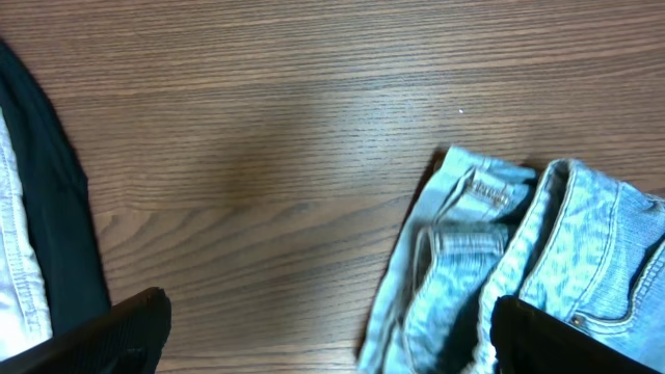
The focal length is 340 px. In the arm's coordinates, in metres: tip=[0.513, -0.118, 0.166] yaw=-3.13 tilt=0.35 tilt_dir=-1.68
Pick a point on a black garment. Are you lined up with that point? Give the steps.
Black garment: pixel (60, 232)
Going straight down, the gripper lands at: (322, 207)
Gap right in the picture ≈ -0.199 m
Gap up in the picture ≈ -0.020 m
Picture right, in the arm's axes = (cos(yaw), sin(yaw)) = (cos(-3.13), sin(-3.13)) = (-1.000, -0.012)
Picture up, in the arm's axes = (-sin(yaw), cos(yaw)) = (0.012, -1.000)
Move = gap right × picture right + gap up × picture up = -0.199 × (-1.000, -0.012) + (-0.020) × (0.012, -1.000) = (0.199, 0.022) m
Goal = tip + move = (0.513, -0.118) + (0.199, 0.022) = (0.712, -0.096) m
Length of the move = √(0.199² + 0.022²) = 0.200 m
Lined up (within 0.02 m)? 0.200 ≥ 0.02, so no
